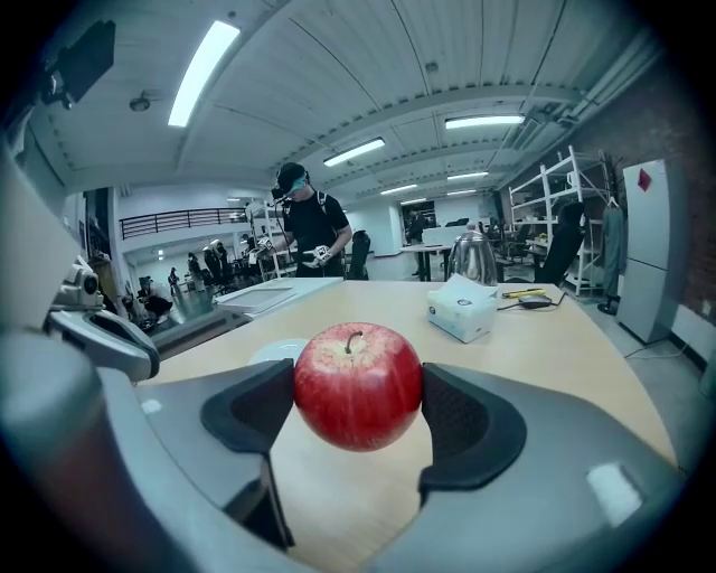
Find an apple and give the pixel.
<359, 385>
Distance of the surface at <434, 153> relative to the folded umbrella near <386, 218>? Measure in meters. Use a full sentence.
No folded umbrella in view, so I can't say.
